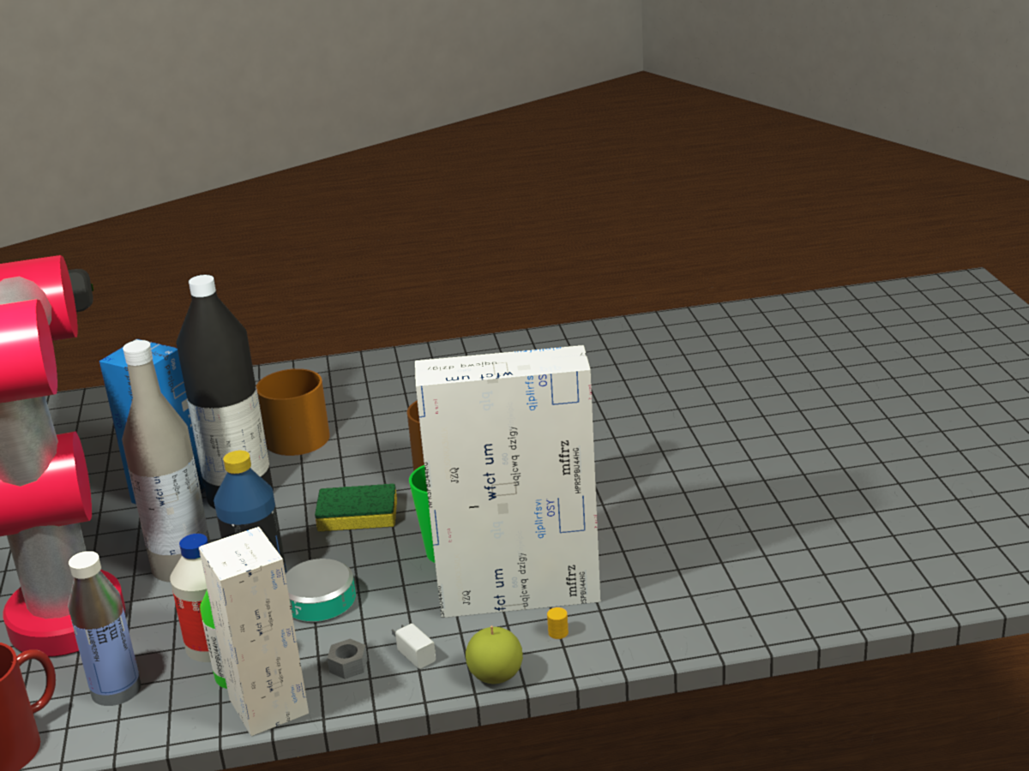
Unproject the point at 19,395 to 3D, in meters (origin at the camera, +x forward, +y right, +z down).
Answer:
(1.446, -0.505, 0.010)

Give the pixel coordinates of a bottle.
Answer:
(102,633)

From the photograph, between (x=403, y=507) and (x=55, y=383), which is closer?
(x=55, y=383)

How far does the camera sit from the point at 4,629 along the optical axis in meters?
1.66

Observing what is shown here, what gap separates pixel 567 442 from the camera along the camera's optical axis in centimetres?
152.5

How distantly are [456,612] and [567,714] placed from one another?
35.43 inches

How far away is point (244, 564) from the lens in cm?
139.0

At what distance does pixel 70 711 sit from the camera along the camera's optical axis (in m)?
1.52

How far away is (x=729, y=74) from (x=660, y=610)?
13.868 ft

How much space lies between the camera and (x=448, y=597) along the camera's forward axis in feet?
5.27

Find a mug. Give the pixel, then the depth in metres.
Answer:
[19,709], 1.426 metres

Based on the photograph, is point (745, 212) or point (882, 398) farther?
point (745, 212)

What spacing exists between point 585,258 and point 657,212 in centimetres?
41.8

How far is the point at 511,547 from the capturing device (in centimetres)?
158.2

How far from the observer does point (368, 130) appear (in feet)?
17.23

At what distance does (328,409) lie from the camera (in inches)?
81.90

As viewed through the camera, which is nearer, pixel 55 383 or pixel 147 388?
pixel 55 383

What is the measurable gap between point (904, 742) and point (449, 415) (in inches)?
48.52

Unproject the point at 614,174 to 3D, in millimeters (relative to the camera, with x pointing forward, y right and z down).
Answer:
(4837, 341, -721)
